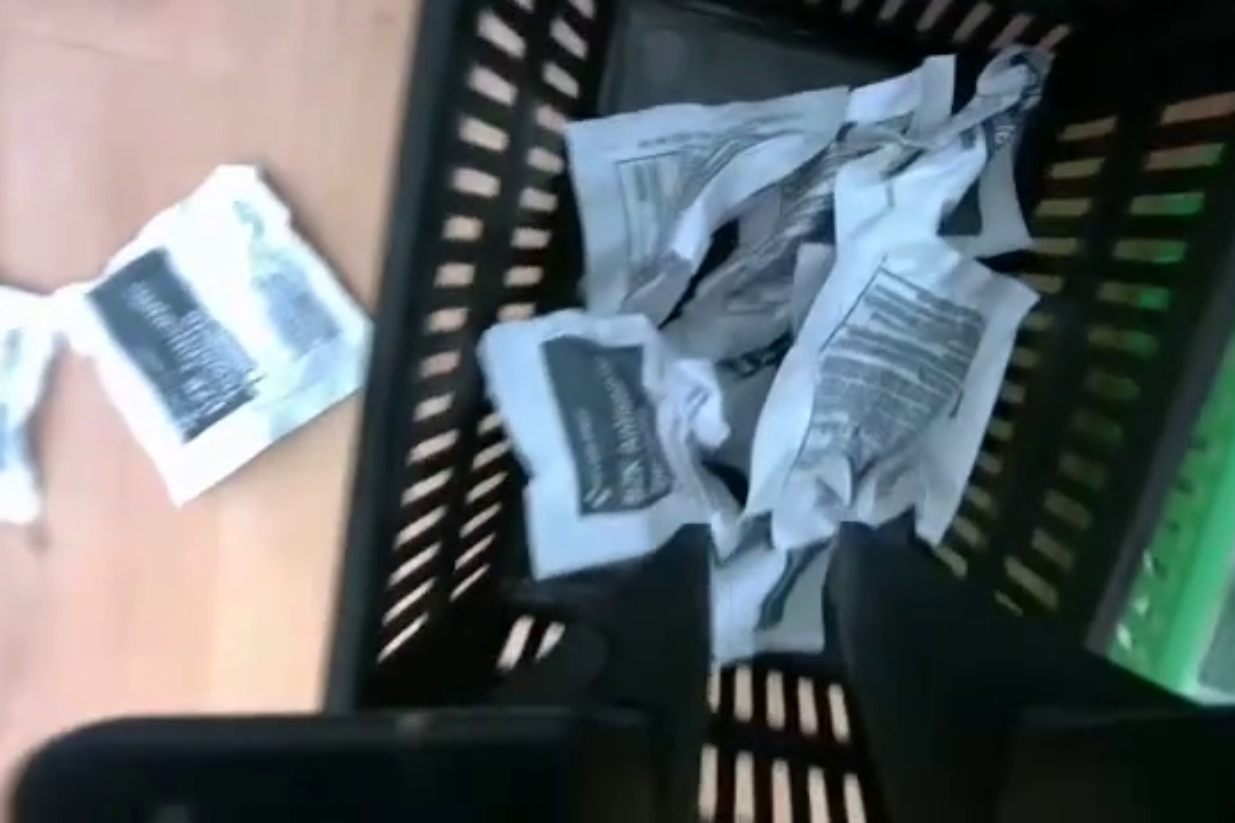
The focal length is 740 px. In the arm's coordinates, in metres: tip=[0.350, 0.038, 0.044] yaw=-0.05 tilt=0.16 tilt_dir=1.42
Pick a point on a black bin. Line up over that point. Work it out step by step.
Black bin: pixel (419, 344)
Going straight down, the gripper lands at: (758, 516)
Error right in the image ~ -0.049 m
Error up in the image ~ 0.031 m
Image right, in the arm's axes = (cos(yaw), sin(yaw)) = (cos(-0.05), sin(-0.05)) = (0.999, -0.050)
Image up, in the arm's axes = (-sin(yaw), cos(yaw)) = (0.050, 0.999)
Move = error right * image right + error up * image up = -0.049 * (0.999, -0.050) + 0.031 * (0.050, 0.999) = (-0.047, 0.033) m
New position = tip + move = (0.350, 0.038) + (-0.047, 0.033) = (0.303, 0.071) m
Distance to move = sqrt((-0.047)**2 + 0.033**2) = 0.057 m
Already lined up (within 0.02 m)? 0.057 >= 0.02, so no
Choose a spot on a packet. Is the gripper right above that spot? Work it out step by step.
Packet: pixel (202, 332)
Going straight down, the gripper lands at: (758, 516)
Error right in the image ~ -0.111 m
Error up in the image ~ 0.030 m
Image right, in the arm's axes = (cos(yaw), sin(yaw)) = (cos(-0.05), sin(-0.05)) = (0.999, -0.050)
Image up, in the arm's axes = (-sin(yaw), cos(yaw)) = (0.050, 0.999)
Move = error right * image right + error up * image up = -0.111 * (0.999, -0.050) + 0.030 * (0.050, 0.999) = (-0.109, 0.036) m
New position = tip + move = (0.350, 0.038) + (-0.109, 0.036) = (0.241, 0.074) m
Distance to move = sqrt((-0.109)**2 + 0.036**2) = 0.115 m
Lined up (within 0.02 m)? 0.115 >= 0.02, so no
